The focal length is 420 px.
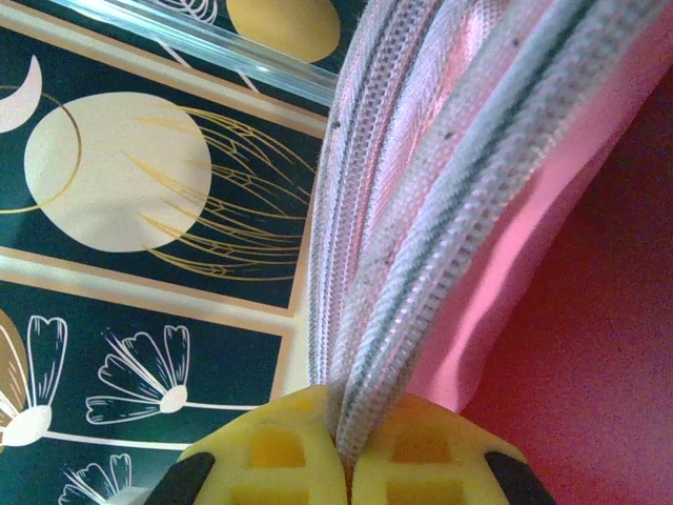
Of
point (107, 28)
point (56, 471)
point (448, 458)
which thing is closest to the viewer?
point (448, 458)

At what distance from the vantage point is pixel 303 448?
68 mm

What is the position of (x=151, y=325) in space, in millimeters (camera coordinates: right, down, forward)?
(-259, 97, 582)

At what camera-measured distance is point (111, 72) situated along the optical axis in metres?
0.629

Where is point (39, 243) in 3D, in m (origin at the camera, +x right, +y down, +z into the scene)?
(-0.400, -0.018, 0.555)

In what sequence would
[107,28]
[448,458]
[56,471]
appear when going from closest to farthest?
1. [448,458]
2. [56,471]
3. [107,28]

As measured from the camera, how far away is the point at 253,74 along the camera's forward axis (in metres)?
0.707

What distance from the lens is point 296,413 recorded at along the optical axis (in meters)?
0.076

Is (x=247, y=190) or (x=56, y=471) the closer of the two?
(x=56, y=471)

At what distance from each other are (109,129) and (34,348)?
323 millimetres

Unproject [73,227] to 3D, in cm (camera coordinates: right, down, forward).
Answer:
(-36.6, -4.1, 57.2)

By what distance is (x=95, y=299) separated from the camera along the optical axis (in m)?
0.564

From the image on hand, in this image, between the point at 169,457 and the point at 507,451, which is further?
the point at 169,457

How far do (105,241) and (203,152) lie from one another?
19.9 centimetres

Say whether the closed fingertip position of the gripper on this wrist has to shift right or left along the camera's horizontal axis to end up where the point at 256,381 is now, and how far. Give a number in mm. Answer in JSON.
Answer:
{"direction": "left", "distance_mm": 121}

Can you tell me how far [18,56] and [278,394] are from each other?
2.011 ft

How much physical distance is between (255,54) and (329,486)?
750mm

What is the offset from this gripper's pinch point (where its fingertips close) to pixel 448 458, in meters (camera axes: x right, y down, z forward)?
(0.015, -0.004, -0.030)

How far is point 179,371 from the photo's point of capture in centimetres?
58.2

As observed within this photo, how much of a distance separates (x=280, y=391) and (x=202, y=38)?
1.886 ft

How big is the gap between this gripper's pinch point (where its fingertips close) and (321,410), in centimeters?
1.6

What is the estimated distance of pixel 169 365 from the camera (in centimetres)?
57.9

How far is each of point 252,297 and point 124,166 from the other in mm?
271

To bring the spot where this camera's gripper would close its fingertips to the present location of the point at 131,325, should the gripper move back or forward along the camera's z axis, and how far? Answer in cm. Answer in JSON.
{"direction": "forward", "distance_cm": 48.0}

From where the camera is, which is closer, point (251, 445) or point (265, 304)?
point (251, 445)

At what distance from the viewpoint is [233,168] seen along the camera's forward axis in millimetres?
669

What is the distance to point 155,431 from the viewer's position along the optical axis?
55.6 cm
